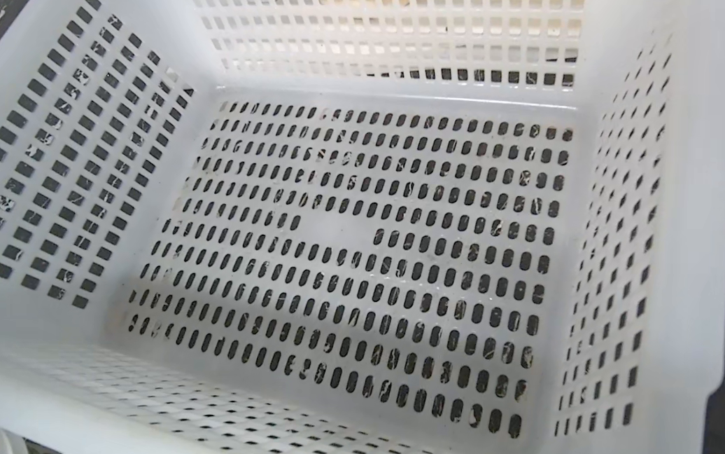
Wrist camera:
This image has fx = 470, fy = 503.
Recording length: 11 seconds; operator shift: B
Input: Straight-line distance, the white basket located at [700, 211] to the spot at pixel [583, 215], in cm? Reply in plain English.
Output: The distance is about 10.8 cm.
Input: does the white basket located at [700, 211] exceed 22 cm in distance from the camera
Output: no
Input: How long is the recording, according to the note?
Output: The recording is 11 seconds long.
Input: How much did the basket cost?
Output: I can't tell the basket's price from this photo.
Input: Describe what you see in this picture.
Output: The view looks down into an empty white plastic basket with rows of holes in its base and sides. A dark surface with pale, irregular markings shows through the holes. There is a small solid patch without holes near the middle of the base.
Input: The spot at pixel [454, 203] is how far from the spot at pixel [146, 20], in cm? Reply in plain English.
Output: It comes to 23.3 cm.
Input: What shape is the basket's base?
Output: The base of the basket is roughly rectangular.
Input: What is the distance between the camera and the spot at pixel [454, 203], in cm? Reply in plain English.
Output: Depth: 28.2 cm.
